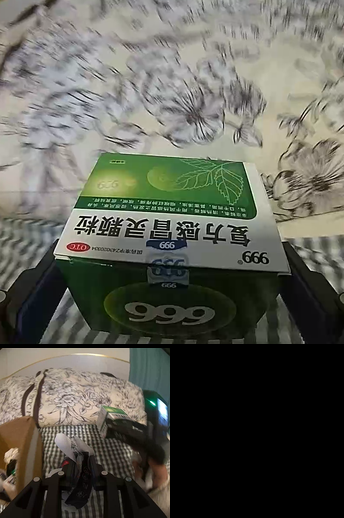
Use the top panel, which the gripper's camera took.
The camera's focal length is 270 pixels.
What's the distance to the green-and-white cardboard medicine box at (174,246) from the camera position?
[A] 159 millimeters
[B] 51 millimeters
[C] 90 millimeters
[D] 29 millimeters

C

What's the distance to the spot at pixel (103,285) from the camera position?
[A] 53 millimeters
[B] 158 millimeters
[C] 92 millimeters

C

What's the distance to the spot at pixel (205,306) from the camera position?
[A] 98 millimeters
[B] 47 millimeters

A

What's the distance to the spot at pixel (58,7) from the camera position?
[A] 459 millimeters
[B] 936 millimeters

A

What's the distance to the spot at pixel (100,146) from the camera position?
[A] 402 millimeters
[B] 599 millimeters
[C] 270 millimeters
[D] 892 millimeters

C

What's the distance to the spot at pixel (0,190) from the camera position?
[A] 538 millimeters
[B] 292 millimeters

B

